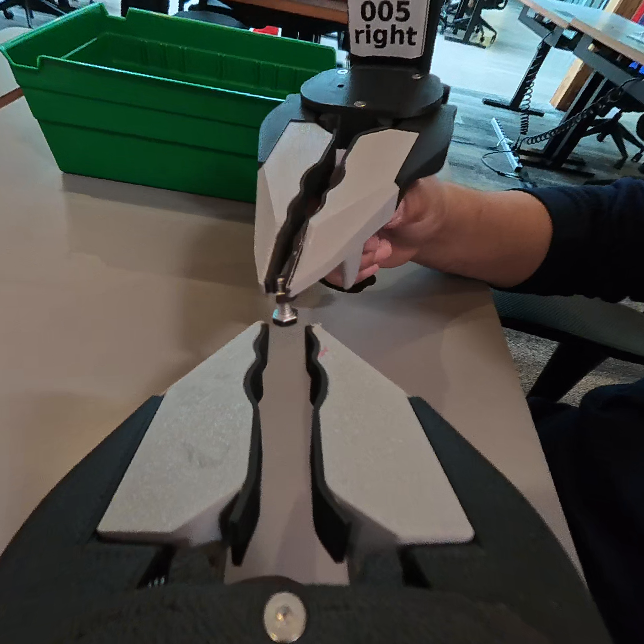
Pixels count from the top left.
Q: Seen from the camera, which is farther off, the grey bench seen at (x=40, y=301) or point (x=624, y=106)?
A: I think point (x=624, y=106).
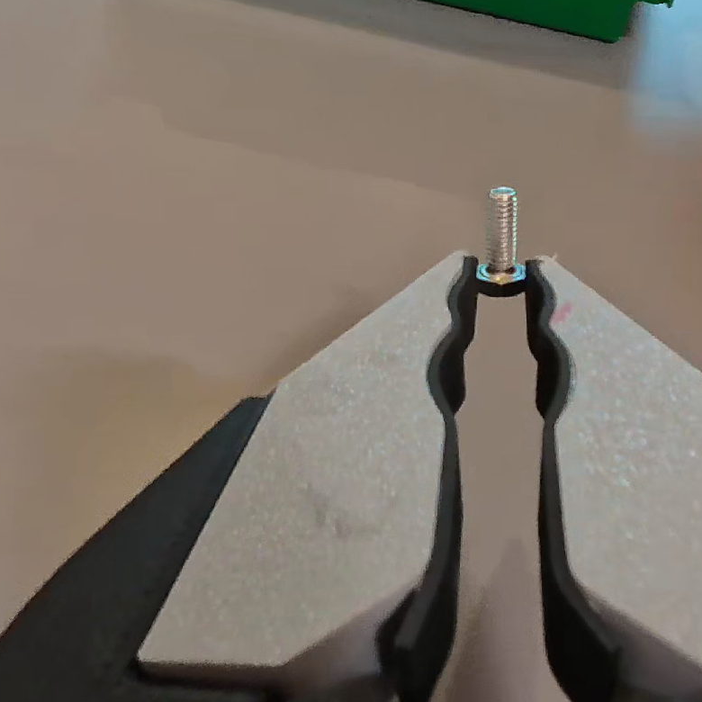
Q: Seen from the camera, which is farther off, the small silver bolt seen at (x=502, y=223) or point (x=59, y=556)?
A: I think point (x=59, y=556).
